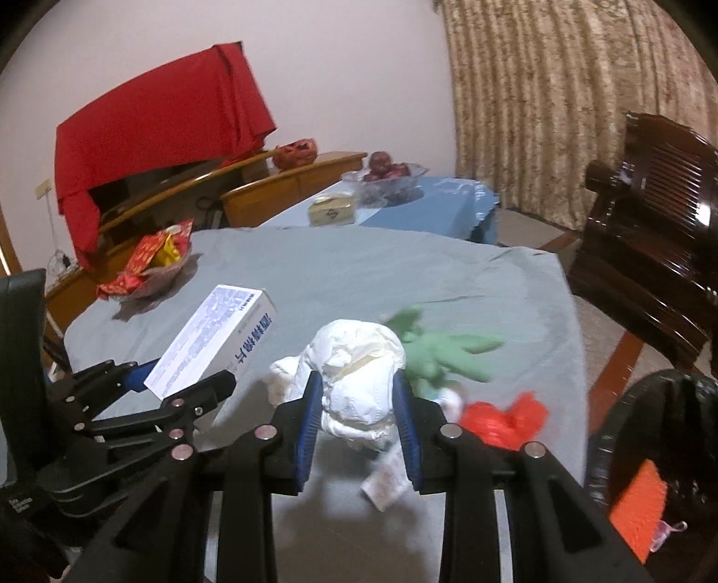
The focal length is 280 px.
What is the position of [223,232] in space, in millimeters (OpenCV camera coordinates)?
(-451, -200, 855)

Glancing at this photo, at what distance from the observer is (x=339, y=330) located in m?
0.127

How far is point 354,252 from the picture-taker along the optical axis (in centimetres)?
55.1

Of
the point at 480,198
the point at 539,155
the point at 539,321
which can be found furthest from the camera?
the point at 539,155

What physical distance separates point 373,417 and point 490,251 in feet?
1.473

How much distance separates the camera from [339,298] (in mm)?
435

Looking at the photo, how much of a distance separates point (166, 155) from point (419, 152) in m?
1.854

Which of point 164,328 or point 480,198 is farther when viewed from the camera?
point 480,198

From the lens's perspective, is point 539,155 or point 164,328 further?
point 539,155

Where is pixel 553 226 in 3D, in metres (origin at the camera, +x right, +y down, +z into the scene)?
(1.433, -0.497, 1.693)

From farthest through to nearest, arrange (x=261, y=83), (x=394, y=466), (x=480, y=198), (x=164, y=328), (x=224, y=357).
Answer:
(x=261, y=83)
(x=480, y=198)
(x=164, y=328)
(x=394, y=466)
(x=224, y=357)

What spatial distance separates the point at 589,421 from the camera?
17.3cm

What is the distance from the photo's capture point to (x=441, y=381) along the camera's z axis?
0.255m

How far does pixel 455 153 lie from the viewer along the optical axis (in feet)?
7.557

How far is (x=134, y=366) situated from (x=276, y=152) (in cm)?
143.8

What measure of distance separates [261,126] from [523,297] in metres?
1.372

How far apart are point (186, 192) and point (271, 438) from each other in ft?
5.649

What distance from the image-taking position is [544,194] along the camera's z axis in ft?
5.675

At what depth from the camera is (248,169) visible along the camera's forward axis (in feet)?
4.094

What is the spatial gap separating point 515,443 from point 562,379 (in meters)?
0.099

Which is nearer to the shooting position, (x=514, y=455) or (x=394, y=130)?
(x=514, y=455)

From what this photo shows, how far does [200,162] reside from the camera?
3.946 ft

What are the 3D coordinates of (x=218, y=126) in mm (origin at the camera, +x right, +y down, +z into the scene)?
(-686, -823, 1100)
